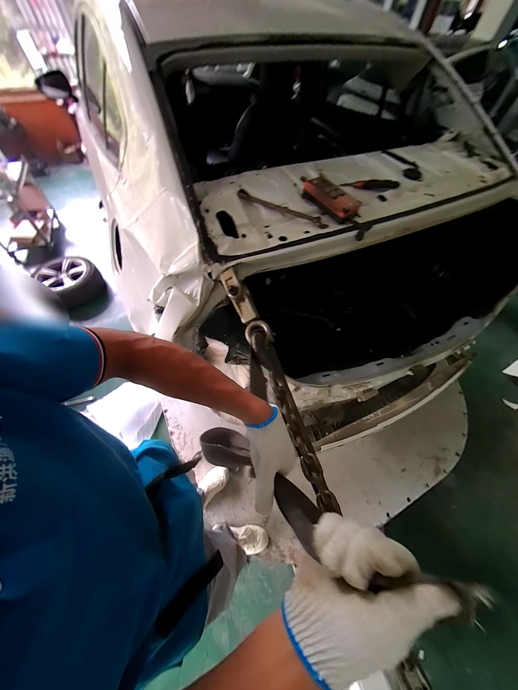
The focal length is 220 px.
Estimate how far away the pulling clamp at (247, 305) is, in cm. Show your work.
Edges: (228, 268), (266, 343)
True size ≈ 19.8 cm
Apparent size = √((266 - 228)² + (343 - 268)²) = 84 px
Distance from the camera = focal length × true size / apparent size = 220 × 19.8 / 84 = 51.9 cm
